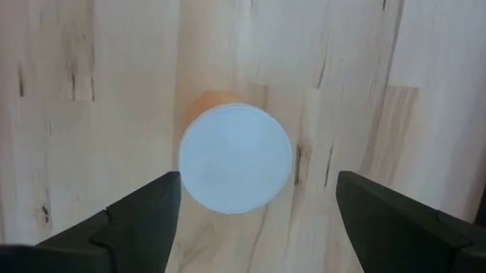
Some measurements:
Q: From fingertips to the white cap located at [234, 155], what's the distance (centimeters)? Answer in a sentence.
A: The gap between the jaw tips and the white cap located at [234, 155] is about 1.6 cm.
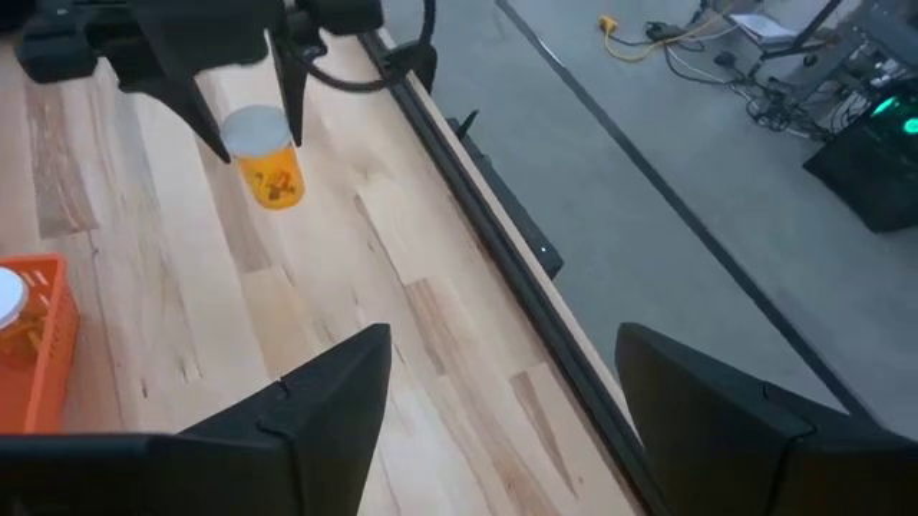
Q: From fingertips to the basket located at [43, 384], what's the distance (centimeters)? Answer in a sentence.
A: The gap between the jaw tips and the basket located at [43, 384] is about 31.4 cm.
